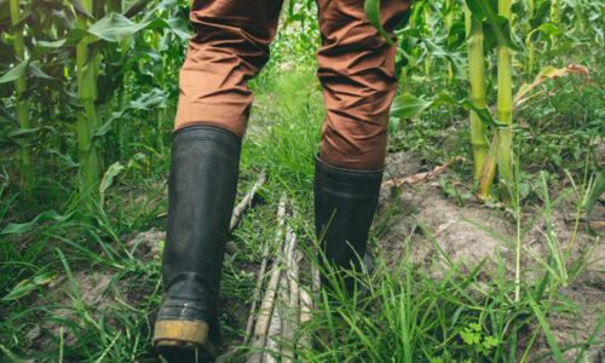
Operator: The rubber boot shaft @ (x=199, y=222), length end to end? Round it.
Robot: ~32 centimetres
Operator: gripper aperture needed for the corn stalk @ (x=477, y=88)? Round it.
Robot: ~3 centimetres
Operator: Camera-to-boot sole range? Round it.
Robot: ~101 centimetres
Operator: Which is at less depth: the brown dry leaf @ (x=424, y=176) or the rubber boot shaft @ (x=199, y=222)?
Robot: the rubber boot shaft
